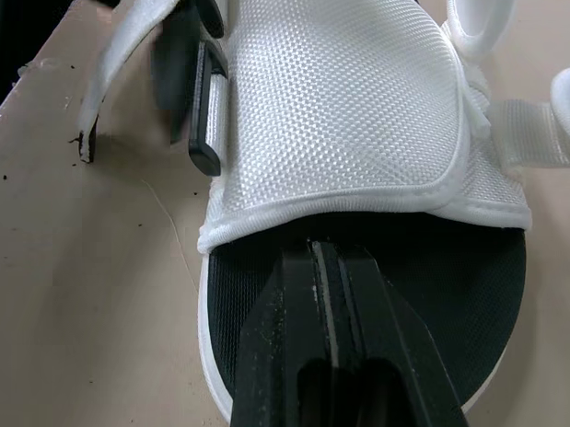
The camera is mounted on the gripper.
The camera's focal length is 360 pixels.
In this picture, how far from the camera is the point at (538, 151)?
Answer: About 10.1 centimetres
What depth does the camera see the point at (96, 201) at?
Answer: About 13.0 centimetres
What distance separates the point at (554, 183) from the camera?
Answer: About 15.3 centimetres
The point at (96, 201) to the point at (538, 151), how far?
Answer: About 14.4 centimetres
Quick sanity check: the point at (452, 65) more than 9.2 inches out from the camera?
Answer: No
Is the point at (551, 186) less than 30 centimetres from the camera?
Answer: Yes
